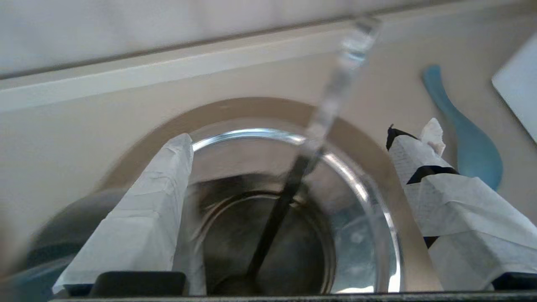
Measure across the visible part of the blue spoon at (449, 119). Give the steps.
Physical span ≈ 13.3 cm
Opposite edges: (421, 78), (497, 188)
Span in the image = √((497 - 421)² + (188 - 78)²) = 134 px
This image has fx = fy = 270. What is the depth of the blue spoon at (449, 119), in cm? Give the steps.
Depth = focal length · physical span / span in the image = 270 · 13.3 / 134 = 26.8 cm
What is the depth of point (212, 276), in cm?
22.9
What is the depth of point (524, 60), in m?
0.250
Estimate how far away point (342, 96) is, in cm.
28.6
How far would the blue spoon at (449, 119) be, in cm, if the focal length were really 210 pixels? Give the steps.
Depth = focal length · physical span / span in the image = 210 · 13.3 / 134 = 20.8 cm
